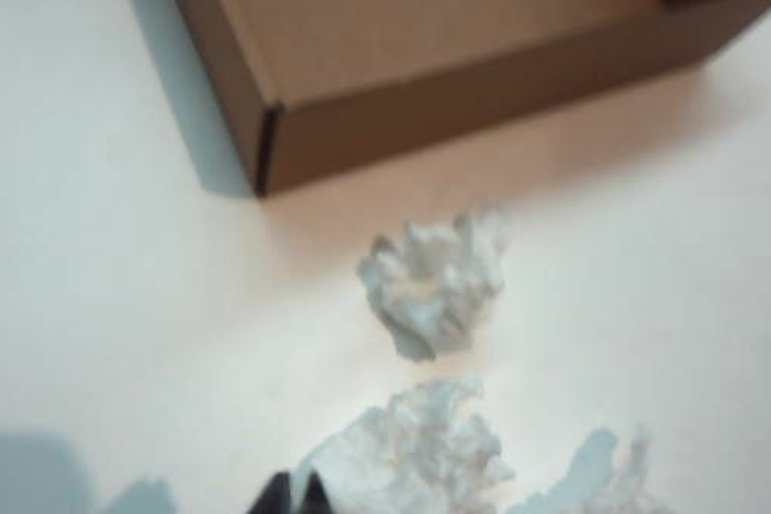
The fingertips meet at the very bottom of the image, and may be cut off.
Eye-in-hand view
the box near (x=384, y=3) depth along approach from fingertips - 0.213m
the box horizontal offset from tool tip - right: 0.015m
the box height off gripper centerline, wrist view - up: 0.022m
